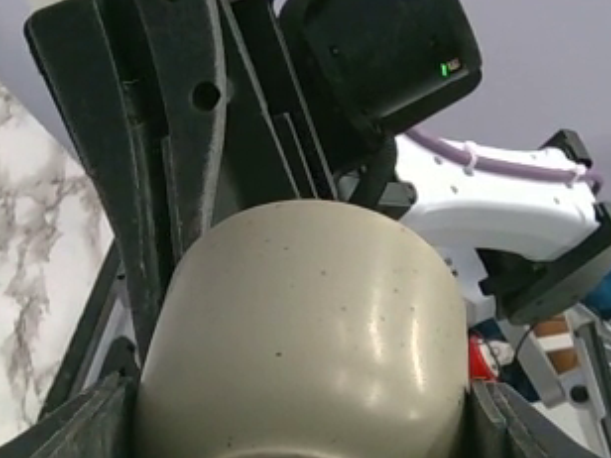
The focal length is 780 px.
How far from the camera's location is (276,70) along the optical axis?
0.244 m

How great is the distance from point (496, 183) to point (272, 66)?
0.827 feet

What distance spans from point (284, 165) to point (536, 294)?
36.3cm

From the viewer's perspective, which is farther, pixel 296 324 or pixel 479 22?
pixel 479 22

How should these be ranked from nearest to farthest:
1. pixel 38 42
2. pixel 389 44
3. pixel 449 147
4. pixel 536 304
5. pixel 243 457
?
pixel 243 457 < pixel 38 42 < pixel 389 44 < pixel 449 147 < pixel 536 304

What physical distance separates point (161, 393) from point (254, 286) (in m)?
0.024

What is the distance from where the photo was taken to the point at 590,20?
759mm

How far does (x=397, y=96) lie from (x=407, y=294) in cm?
17.9

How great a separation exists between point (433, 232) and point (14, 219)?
0.410 meters

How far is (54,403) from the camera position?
616 millimetres

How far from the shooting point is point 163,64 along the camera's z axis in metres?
0.210

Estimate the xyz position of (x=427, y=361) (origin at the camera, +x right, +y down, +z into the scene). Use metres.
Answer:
(0.021, 0.023, 0.130)

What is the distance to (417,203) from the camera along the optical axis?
0.411m

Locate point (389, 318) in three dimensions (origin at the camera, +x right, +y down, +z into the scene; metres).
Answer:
(0.014, 0.015, 0.131)

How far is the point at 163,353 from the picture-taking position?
5.28 inches

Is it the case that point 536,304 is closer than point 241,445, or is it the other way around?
point 241,445

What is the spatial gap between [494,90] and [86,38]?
64.1cm

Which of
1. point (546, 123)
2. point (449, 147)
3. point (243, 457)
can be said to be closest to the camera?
point (243, 457)

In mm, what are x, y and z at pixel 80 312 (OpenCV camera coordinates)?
(-202, 76, 704)

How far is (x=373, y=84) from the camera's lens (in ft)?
0.988

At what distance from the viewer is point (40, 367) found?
2.050 ft

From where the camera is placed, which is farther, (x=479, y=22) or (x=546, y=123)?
(x=546, y=123)

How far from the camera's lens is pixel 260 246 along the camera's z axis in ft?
0.467
